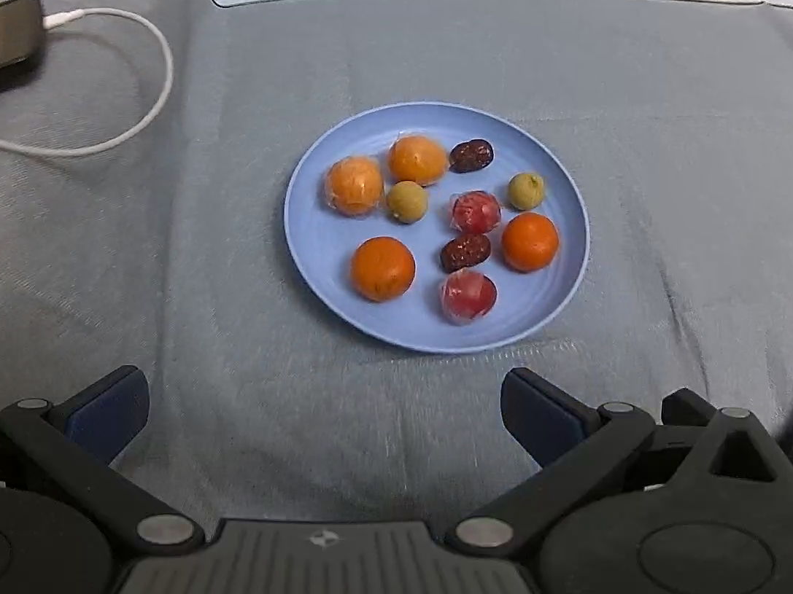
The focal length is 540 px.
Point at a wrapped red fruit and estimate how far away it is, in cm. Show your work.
Pixel: (469, 296)
Endpoints: (440, 307), (493, 282)
Size in pixels = √((493 − 440)² + (307 − 282)²) = 59 px
Physical size ≈ 3.5 cm
Depth = focal length × physical size / size in pixels = 540 × 3.5 / 59 = 32.0 cm
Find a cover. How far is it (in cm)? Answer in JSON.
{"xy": [710, 163], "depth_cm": 38.1}
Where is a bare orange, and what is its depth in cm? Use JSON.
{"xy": [529, 241], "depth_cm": 32.3}
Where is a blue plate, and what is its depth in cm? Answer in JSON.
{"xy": [323, 258], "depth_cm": 34.4}
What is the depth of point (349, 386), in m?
0.305
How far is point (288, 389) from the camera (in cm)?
30.6
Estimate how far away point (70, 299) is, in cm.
23.7
